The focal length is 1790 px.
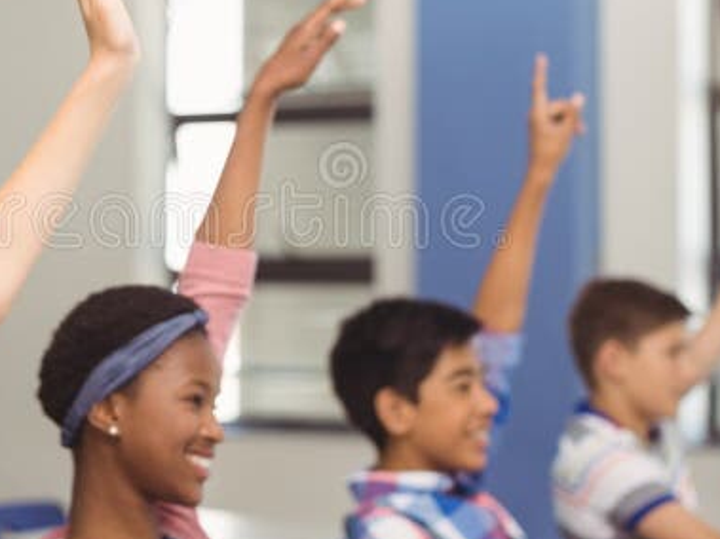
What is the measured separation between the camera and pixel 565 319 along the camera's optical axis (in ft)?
18.3

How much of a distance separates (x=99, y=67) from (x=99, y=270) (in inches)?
190

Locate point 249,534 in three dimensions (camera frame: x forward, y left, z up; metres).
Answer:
(4.38, 0.27, -0.65)

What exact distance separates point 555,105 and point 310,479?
10.5 ft

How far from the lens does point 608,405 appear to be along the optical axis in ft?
10.9

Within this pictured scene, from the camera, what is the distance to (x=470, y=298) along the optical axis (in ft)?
18.9

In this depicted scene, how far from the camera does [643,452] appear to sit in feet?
10.8

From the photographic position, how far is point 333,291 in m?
6.44

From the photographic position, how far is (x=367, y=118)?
633 centimetres

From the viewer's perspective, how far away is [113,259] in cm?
645

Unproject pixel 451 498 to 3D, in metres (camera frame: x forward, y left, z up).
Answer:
(2.72, -0.14, -0.34)

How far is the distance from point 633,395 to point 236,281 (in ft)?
3.58

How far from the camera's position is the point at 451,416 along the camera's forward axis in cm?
272

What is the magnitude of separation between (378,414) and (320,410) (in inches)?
145

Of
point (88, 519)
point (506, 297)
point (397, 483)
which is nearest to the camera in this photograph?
point (88, 519)

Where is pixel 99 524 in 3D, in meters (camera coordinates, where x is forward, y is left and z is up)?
(2.20, 0.32, -0.31)

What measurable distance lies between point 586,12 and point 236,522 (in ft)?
6.86

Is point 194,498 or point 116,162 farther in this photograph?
point 116,162

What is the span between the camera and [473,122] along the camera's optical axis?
5.74 m

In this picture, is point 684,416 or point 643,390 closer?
point 643,390

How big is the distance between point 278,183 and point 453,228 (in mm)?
789

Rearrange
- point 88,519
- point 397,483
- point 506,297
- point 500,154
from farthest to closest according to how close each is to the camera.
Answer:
1. point 500,154
2. point 506,297
3. point 397,483
4. point 88,519
